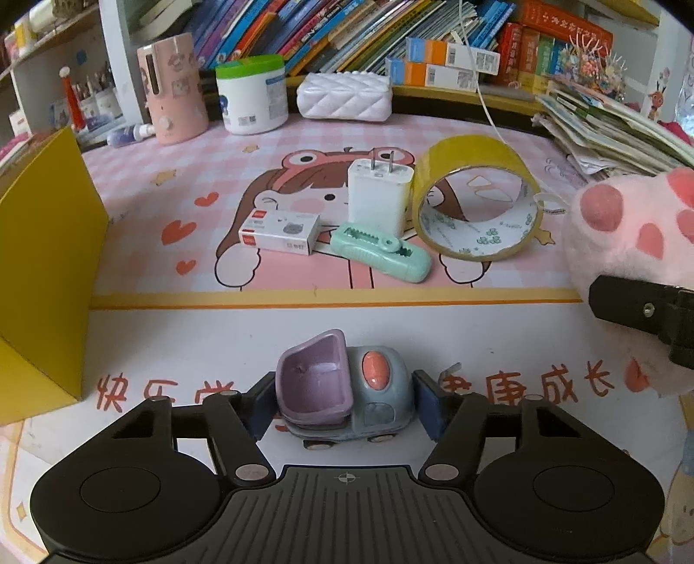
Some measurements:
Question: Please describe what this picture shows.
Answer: A black gripper holds a small grey and purple toy vehicle over a desk with a cartoon-printed cover, with various small items and a row of books behind it.

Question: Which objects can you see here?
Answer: A toy vehicle, a roll of yellow tape, a white charger plug, a mint green cutter, a small box, a tub with a green lid, a pink plush item, books and a stack of papers.

Question: Along the viewing direction, how far away is the toy truck near (342, 390)? A rough figure will do.
Answer: about 114 millimeters

Question: farther from camera: the spot at (567, 419) or the spot at (76, 326)?
Answer: the spot at (76, 326)

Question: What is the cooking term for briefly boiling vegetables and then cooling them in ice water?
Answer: Blanching

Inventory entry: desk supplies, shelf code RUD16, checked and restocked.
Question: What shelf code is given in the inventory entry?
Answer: RUD16

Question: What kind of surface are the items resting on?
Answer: A desk with a printed cover

